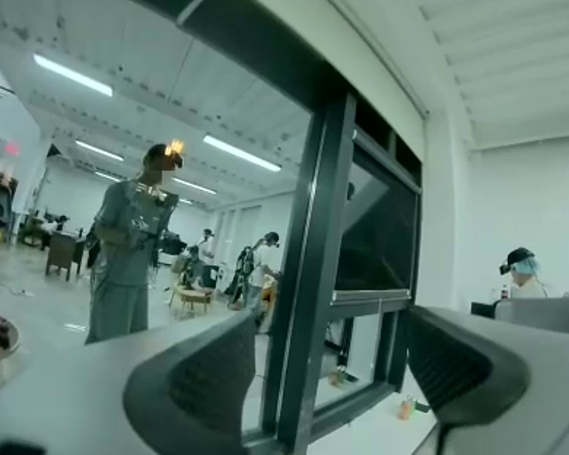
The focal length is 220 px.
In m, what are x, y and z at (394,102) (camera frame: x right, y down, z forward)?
(0.655, -0.767, 1.104)

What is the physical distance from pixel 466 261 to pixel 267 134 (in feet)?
8.94

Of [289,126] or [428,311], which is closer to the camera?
[428,311]

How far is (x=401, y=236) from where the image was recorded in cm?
127.3

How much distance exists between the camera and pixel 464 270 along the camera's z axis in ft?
4.27

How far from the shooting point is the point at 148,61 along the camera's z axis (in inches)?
71.27

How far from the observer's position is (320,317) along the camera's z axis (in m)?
0.78

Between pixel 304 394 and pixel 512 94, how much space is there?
8.559ft

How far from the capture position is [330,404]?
1.05 metres

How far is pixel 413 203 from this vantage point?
137.5 centimetres

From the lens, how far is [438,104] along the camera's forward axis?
1.28 m

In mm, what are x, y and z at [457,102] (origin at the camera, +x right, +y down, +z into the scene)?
(1469, -1080, 1352)

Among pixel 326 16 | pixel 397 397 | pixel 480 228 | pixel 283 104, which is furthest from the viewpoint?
pixel 283 104

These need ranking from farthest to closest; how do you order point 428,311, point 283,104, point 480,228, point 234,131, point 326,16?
point 234,131 → point 283,104 → point 480,228 → point 326,16 → point 428,311

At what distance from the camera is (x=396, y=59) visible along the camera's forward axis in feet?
3.37

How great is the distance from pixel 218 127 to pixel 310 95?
223.6cm

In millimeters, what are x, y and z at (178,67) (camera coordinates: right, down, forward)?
(-1153, -1578, 1874)

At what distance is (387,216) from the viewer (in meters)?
1.18

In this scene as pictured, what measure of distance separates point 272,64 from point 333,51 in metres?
0.29

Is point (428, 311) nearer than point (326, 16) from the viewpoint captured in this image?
Yes

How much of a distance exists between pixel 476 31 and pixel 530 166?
58.73 inches

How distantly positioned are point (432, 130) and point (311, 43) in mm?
1232

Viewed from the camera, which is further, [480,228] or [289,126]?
[289,126]
